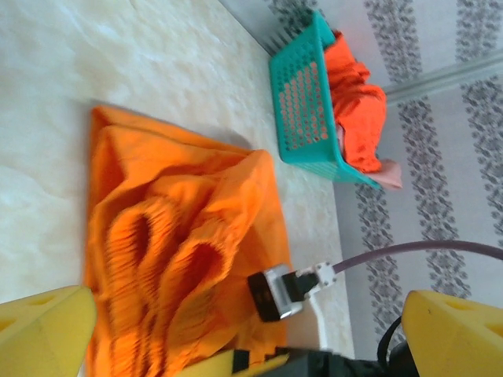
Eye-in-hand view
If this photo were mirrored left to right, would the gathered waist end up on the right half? Yes
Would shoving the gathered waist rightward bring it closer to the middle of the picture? Yes
